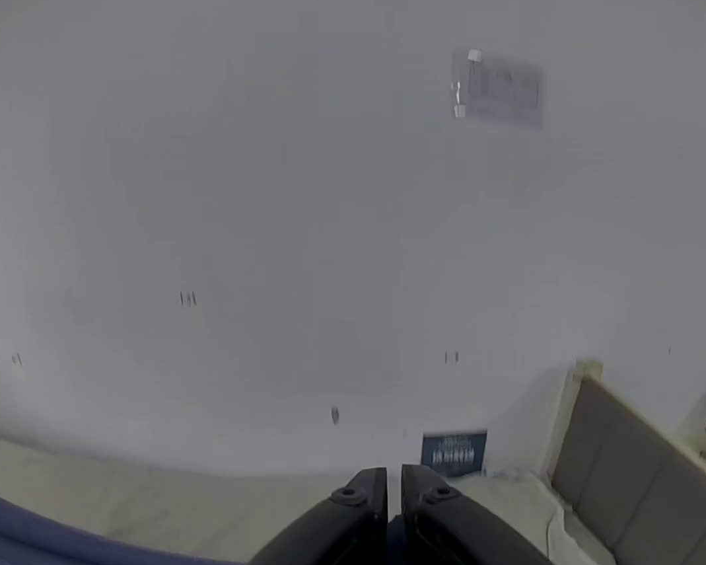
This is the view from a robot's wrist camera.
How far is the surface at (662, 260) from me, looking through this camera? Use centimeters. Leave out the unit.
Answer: 80.0
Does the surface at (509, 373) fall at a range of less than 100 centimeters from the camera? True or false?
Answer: true
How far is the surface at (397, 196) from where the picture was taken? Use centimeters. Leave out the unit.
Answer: 77.2
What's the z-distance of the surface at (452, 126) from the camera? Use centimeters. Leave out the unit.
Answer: 74.4
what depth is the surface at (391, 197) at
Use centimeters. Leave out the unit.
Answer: 77.2
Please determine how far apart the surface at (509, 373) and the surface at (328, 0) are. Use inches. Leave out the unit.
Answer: 38.4
